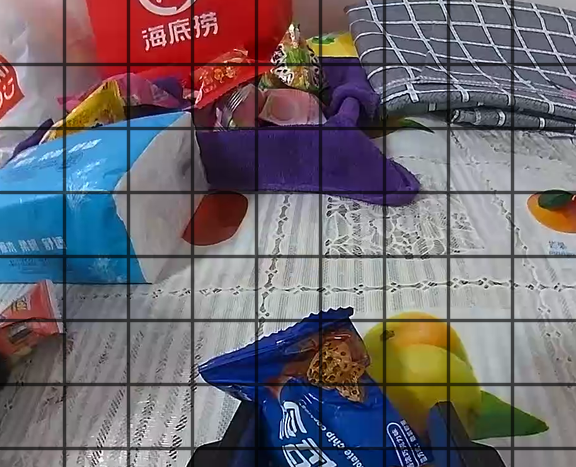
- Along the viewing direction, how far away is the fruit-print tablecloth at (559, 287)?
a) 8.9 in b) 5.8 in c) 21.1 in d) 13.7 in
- b)
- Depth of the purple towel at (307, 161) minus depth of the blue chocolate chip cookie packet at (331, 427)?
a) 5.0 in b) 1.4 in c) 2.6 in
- a)
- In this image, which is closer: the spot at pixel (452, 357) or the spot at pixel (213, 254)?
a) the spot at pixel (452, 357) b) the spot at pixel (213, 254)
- a)
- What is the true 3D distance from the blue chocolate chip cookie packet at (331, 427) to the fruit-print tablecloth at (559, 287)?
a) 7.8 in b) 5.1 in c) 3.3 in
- b)
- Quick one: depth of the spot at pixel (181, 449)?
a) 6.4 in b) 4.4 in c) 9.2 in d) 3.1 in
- b)
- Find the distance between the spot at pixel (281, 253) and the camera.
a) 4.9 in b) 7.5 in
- b)
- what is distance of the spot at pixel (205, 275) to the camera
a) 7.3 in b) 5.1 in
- a)
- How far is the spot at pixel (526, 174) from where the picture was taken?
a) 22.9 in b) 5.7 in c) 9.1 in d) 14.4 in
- c)
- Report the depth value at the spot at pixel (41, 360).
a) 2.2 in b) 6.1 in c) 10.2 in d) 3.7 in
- b)
